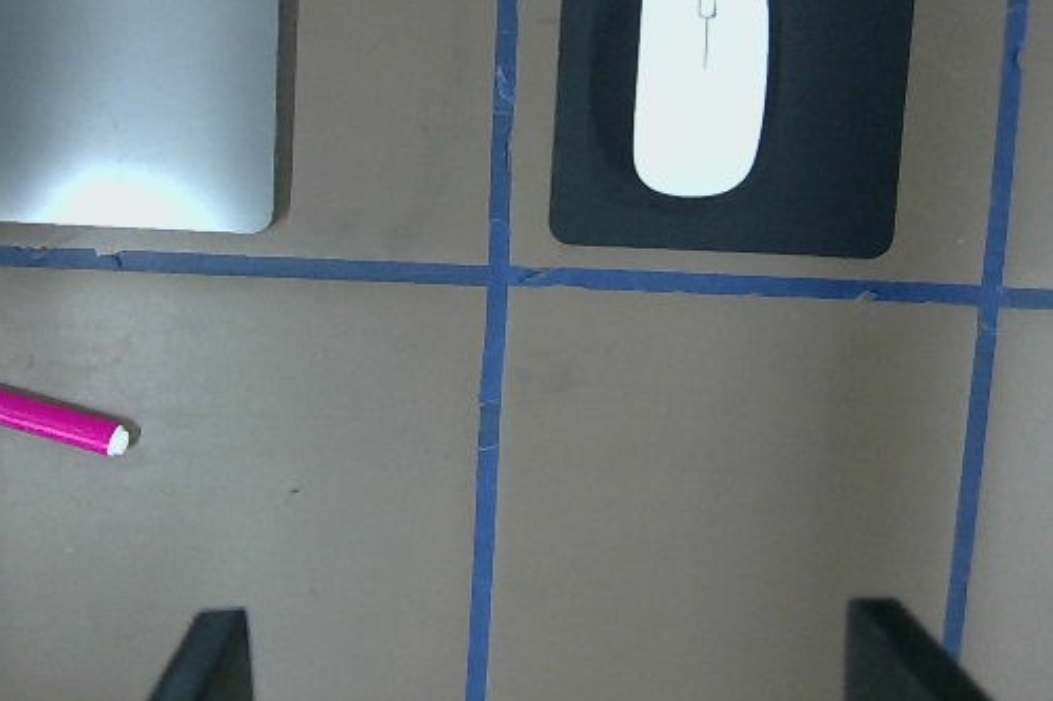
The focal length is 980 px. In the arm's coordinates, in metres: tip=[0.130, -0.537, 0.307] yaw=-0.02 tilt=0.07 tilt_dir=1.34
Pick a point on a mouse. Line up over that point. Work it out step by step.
Mouse: pixel (706, 1)
Going straight down, the gripper lands at: (488, 363)
Offset right in the picture ≈ 0.099 m
Offset up in the picture ≈ 0.164 m
Picture right, in the arm's axes = (cos(yaw), sin(yaw)) = (cos(-0.02), sin(-0.02)) = (1.000, -0.020)
Picture up, in the arm's axes = (-sin(yaw), cos(yaw)) = (0.020, 1.000)
Move = offset right * picture right + offset up * picture up = 0.099 * (1.000, -0.020) + 0.164 * (0.020, 1.000) = (0.102, 0.162) m
Goal = tip + move = (0.130, -0.537) + (0.102, 0.162) = (0.232, -0.375) m
Distance to move = sqrt(0.102^2 + 0.162^2) = 0.191 m
Already lined up (within 0.02 m)? 0.191 >= 0.02, so no
